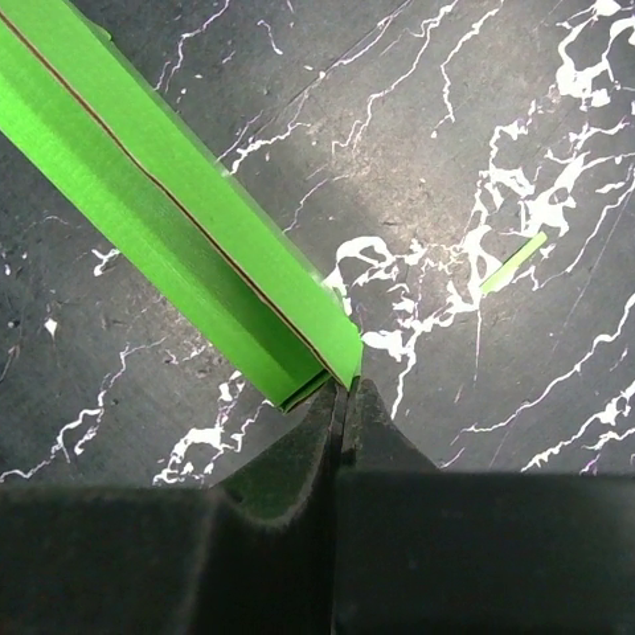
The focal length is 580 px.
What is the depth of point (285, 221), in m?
0.223
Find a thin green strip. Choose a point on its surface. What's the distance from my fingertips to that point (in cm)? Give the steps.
Where the fingertips would meet: pixel (347, 391), depth ≈ 14.9 cm
Thin green strip: pixel (499, 278), depth ≈ 23.9 cm
Forward = object depth − fingertip depth = 23.9 − 14.9 = 9.0 cm
Right of the fingertips ≈ 5.8 cm
Down from the fingertips ≈ -3.6 cm
Total distance = √(forward² + right² + down²) = √(9.0² + 5.8² + (-3.6)²) = 11.3 cm
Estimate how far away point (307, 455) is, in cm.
9.0
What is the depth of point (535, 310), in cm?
24.6
